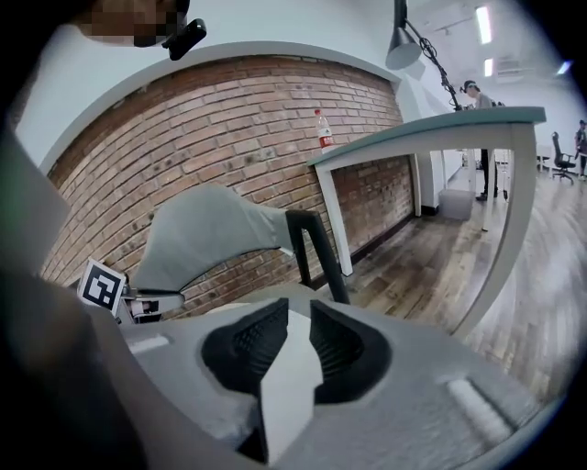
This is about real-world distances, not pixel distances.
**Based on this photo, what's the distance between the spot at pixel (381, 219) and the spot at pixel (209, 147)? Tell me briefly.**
~121.0 cm

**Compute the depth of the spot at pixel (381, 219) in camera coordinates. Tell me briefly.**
That's 101.2 cm.

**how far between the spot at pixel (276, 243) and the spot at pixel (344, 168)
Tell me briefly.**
Estimated: 66.8 cm.

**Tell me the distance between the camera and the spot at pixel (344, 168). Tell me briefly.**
Depth: 77.5 cm.

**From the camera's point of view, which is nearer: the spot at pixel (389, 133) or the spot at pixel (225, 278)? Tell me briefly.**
The spot at pixel (389, 133) is nearer the lens.

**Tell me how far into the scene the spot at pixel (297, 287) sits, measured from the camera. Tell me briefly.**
Maybe 35.2 cm.

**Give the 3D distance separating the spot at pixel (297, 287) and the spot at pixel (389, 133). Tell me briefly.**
Straight line: 46.8 cm.

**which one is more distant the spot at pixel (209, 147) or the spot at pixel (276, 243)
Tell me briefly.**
The more distant is the spot at pixel (209, 147).

